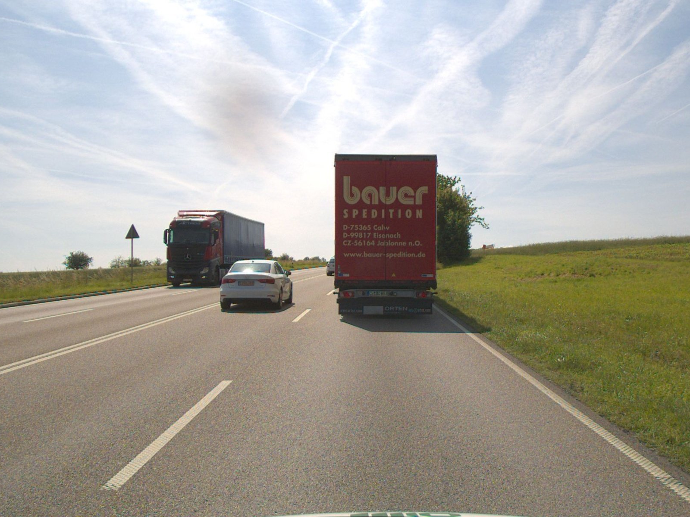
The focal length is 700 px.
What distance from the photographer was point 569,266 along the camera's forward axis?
47383 mm

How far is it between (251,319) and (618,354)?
9.43 meters

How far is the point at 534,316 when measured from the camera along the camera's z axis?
57.5 ft

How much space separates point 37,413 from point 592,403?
5655 mm

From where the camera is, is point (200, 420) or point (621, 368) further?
point (621, 368)

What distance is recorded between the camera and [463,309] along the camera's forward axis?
20031mm

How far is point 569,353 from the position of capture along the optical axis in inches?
393

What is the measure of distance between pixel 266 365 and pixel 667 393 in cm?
526

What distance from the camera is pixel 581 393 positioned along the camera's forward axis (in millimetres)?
7897

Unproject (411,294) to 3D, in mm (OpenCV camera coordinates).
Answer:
(1634, 832, 17094)

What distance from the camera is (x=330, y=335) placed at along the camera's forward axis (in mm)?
13584

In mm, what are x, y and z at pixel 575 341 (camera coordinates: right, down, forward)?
(3893, 1346, 11673)

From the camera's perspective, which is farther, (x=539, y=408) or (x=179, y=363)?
(x=179, y=363)

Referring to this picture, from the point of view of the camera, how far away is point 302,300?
2427 centimetres

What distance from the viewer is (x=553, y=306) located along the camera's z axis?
19983 millimetres

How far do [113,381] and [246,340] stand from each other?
14.0ft

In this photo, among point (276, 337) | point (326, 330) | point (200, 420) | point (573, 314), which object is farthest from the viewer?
point (573, 314)

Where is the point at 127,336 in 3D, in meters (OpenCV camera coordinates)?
(-4.13, 1.42, 13.39)

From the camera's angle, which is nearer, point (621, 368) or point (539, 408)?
point (539, 408)

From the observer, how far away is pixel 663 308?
60.2ft

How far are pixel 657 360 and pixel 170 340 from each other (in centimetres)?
825

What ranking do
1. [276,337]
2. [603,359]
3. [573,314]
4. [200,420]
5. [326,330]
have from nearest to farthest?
[200,420] < [603,359] < [276,337] < [326,330] < [573,314]

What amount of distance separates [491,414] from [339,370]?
10.2 ft
